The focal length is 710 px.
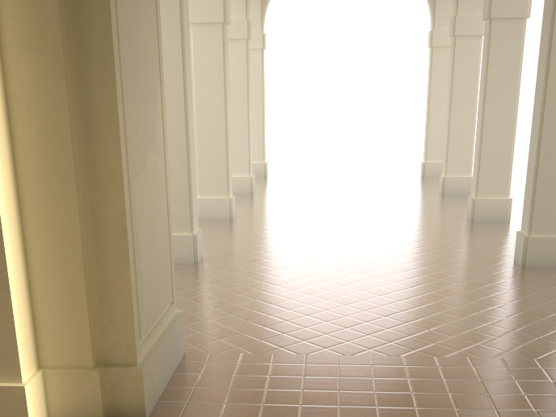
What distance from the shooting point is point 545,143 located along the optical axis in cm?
974

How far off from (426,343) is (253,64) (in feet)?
51.0

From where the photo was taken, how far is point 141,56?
5.46 meters

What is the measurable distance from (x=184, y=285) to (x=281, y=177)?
41.8ft

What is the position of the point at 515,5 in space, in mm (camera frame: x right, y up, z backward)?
(4145, 3473, -13159)

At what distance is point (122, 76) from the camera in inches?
195

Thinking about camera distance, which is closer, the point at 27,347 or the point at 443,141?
the point at 27,347

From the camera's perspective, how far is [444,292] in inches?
340

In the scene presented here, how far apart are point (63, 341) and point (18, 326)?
38 cm

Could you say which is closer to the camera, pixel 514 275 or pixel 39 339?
pixel 39 339

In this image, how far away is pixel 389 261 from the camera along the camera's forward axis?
10360 millimetres

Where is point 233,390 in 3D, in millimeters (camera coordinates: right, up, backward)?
(-370, -1486, -5668)

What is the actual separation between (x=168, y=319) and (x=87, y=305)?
1270 mm

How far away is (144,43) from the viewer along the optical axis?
5.57m

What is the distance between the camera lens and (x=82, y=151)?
4.89 meters

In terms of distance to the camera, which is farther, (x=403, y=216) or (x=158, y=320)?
(x=403, y=216)

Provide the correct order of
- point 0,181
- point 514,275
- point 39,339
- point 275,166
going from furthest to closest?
point 275,166, point 514,275, point 39,339, point 0,181

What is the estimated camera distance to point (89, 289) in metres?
5.01

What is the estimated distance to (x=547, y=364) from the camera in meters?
6.20

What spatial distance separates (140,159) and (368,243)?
6.85 m

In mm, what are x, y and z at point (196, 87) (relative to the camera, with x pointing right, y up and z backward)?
(-1515, 2205, -13790)

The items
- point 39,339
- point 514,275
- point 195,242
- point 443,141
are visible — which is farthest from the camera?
point 443,141

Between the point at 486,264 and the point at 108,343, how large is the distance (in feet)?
21.5
